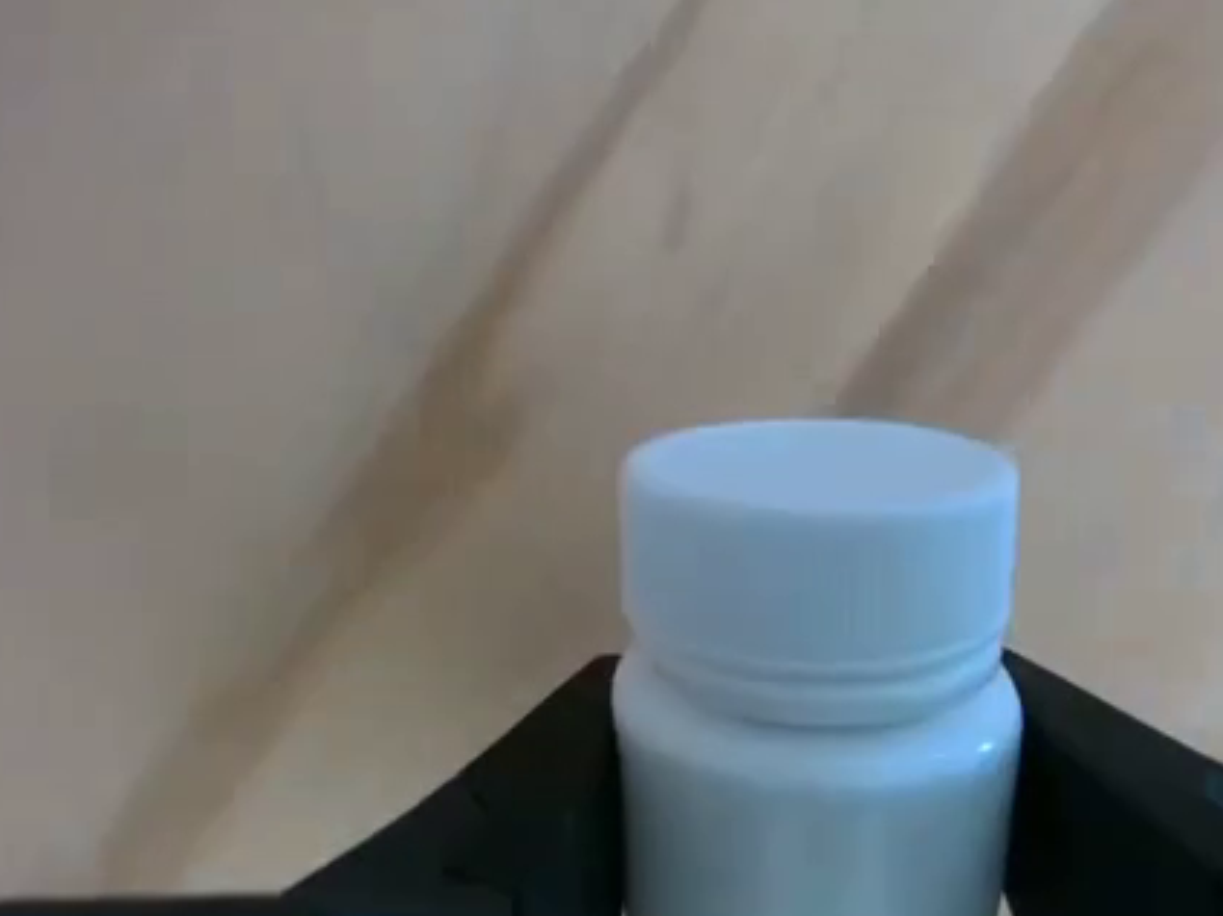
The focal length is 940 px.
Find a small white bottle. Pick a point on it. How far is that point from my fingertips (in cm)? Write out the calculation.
Where the fingertips would meet: pixel (790, 681), depth: about 11.0 cm
Small white bottle: pixel (816, 700), depth: about 7.4 cm
Forward = object depth - fingertip depth = 7.4 - 11.0 = -3.6 cm
Right of the fingertips: about -0.1 cm
Down from the fingertips: about -0.5 cm
Total distance = sqrt(forward^2 + right^2 + down^2) = sqrt((-3.6)^2 + (-0.1)^2 + (-0.5)^2) = 3.6 cm
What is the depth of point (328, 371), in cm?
11.7
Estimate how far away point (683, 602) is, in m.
0.076
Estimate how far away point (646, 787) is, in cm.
8.0
